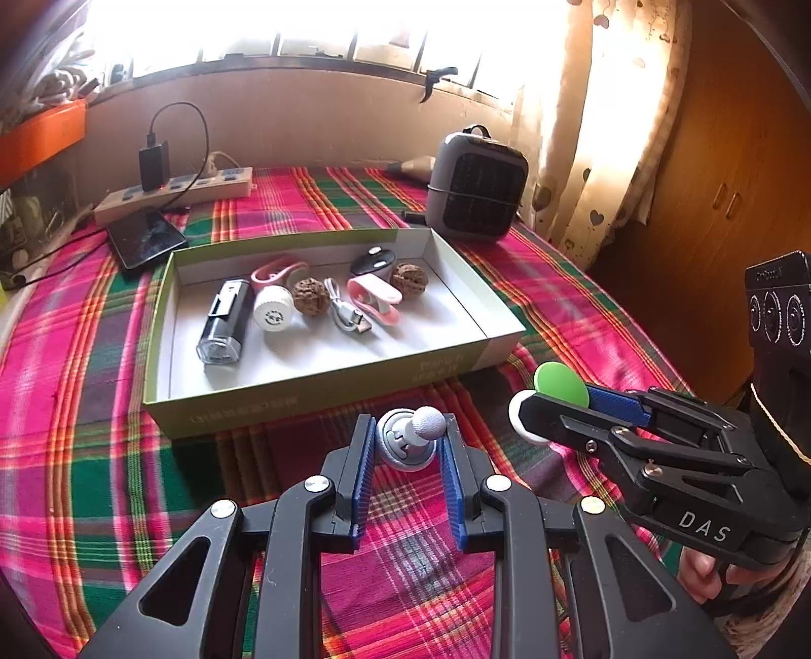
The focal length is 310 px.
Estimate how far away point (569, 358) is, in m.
0.260
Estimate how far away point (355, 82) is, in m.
0.418
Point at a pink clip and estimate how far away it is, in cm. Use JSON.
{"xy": [373, 296], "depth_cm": 23.0}
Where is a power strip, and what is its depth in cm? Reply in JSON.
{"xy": [229, 184], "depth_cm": 32.7}
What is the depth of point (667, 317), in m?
0.753
